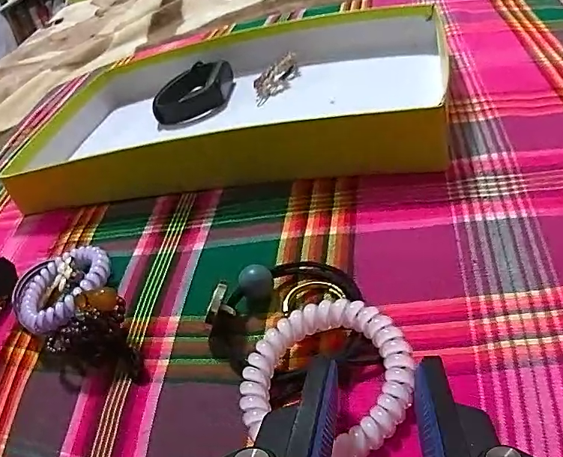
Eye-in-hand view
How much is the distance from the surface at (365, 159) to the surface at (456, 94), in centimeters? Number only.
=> 8.7
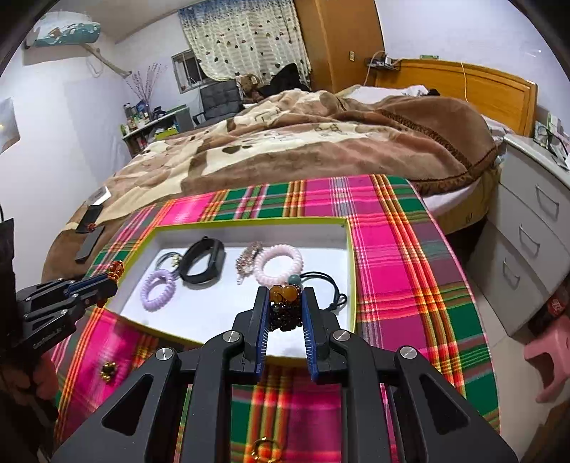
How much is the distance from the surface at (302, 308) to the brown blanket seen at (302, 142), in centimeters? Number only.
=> 68.8
